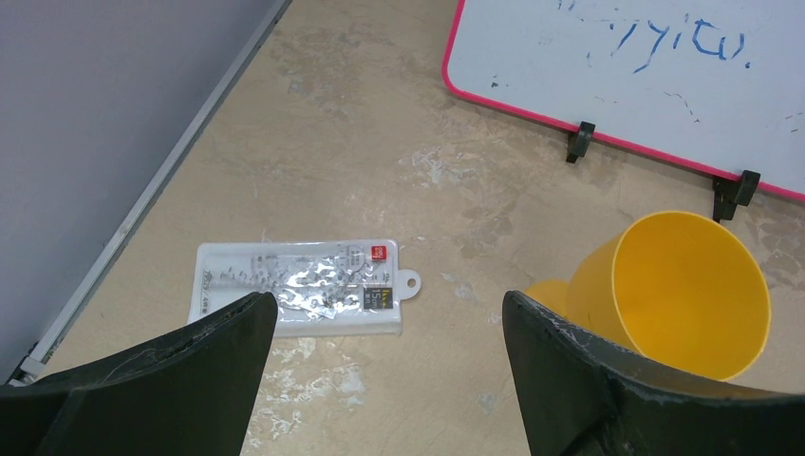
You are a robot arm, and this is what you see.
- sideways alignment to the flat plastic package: 3.4 inches to the left.
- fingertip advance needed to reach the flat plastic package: 4.6 inches.
